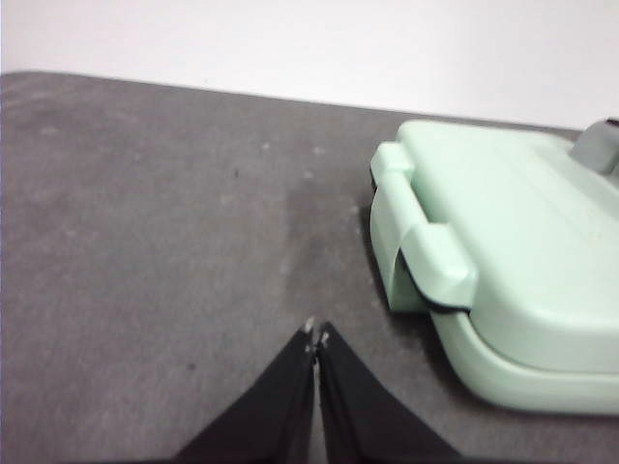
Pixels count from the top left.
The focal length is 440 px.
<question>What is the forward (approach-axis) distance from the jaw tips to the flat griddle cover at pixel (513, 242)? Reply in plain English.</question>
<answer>Projected onto the approach axis, the distance from the fingertips to the flat griddle cover at pixel (513, 242) comes to 11.5 cm.</answer>
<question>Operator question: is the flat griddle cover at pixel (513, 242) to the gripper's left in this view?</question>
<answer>no</answer>
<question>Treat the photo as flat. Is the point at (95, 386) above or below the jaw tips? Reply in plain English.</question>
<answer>In the photo, the point at (95, 386) is below the jaw tips.</answer>
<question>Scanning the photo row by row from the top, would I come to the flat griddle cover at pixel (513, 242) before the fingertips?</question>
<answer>Yes.</answer>
